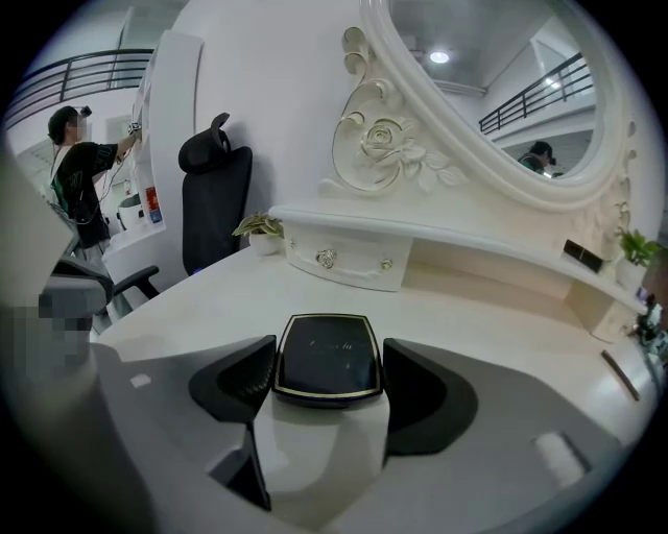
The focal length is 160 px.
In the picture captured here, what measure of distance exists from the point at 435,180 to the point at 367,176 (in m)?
0.106

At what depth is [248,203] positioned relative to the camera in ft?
1.705

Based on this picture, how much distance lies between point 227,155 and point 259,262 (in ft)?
1.343

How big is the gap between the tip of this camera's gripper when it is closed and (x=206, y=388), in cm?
7.8

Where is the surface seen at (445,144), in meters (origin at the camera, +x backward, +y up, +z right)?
(-0.162, 0.168, 0.160)

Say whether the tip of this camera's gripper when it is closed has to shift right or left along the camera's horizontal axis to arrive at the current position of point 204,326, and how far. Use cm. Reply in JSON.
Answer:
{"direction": "left", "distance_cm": 13.0}

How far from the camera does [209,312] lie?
0.153 m

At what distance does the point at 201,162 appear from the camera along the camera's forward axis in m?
0.407

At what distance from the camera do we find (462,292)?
0.181m

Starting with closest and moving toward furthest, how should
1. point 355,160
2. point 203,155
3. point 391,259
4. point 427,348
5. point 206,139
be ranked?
point 427,348 < point 391,259 < point 355,160 < point 206,139 < point 203,155

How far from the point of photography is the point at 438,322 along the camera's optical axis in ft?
0.468

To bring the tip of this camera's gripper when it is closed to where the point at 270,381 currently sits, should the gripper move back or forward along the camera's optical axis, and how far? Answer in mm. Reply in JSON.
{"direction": "back", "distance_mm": 23}

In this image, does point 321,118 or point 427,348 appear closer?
point 427,348

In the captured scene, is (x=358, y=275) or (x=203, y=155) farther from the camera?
(x=203, y=155)

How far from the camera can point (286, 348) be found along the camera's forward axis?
99 mm

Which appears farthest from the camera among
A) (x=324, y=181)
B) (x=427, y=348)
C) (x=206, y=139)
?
(x=206, y=139)

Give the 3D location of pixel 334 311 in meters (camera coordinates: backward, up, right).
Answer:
(-0.163, -0.052, 0.003)

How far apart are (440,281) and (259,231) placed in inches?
11.80

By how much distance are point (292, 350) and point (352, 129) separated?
0.992ft

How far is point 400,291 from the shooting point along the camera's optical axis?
18.9cm

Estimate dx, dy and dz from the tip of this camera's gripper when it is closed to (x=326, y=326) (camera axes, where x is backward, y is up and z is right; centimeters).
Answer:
(-0.3, 0.6, 0.3)

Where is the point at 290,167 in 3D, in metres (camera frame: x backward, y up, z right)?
(-0.380, 0.258, -0.111)

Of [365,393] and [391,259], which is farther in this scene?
[391,259]

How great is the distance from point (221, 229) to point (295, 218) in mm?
394

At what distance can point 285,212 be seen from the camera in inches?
7.35

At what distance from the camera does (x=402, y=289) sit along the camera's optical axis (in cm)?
19.2
